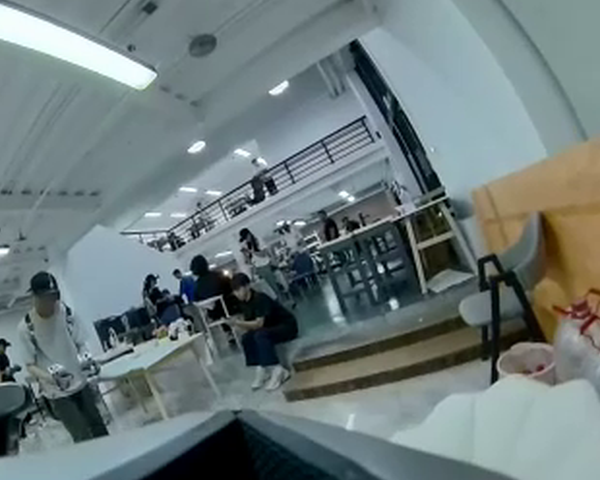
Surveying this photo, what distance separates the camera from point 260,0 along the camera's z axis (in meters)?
1.863

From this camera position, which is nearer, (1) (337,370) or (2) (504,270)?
(2) (504,270)

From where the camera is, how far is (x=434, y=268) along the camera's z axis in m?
3.315

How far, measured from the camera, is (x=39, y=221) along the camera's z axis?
270.5 cm

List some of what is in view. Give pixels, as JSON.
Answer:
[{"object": "seat", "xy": [527, 446]}]

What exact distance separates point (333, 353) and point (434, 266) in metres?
1.762

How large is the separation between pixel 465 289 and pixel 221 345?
2764 millimetres

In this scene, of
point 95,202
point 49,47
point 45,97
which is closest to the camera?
point 49,47

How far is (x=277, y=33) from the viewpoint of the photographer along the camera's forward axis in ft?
7.506

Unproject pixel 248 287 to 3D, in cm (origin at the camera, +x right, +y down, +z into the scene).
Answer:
(-47.3, 44.4, 265.8)

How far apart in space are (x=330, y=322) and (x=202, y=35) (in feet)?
9.002

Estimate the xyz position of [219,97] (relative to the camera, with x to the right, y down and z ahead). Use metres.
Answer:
(-0.729, -1.403, 2.621)

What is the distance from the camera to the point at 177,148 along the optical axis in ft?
8.998

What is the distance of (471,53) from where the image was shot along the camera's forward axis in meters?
1.314

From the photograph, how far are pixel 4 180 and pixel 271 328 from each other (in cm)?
299.3

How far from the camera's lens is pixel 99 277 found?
3.577 m

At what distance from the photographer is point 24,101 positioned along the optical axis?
4.600 ft

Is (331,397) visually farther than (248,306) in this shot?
No
